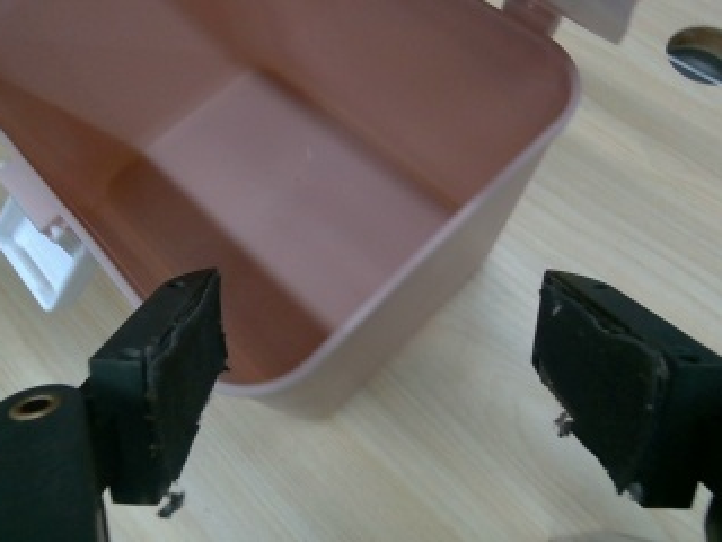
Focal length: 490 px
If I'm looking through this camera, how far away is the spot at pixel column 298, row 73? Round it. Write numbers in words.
thirty-one centimetres
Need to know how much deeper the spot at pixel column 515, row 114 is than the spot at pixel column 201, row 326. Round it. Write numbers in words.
eleven centimetres
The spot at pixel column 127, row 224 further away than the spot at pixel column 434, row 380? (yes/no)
yes
